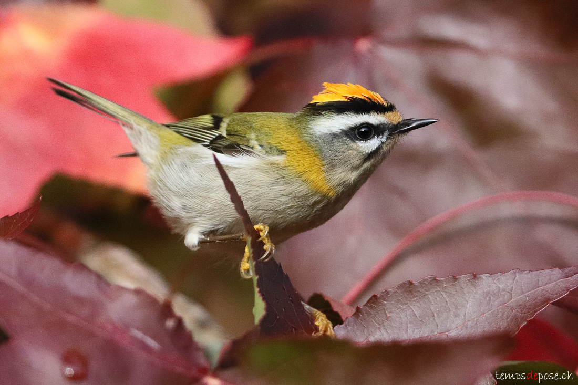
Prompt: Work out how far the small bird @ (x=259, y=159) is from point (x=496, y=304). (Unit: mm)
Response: 69 millimetres

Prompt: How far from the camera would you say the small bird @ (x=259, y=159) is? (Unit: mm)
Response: 180 millimetres

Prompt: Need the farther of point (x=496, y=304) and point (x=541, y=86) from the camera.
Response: Point (x=541, y=86)

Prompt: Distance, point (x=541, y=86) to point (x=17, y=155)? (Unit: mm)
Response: 145 millimetres

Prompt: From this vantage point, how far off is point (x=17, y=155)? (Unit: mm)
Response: 217 millimetres

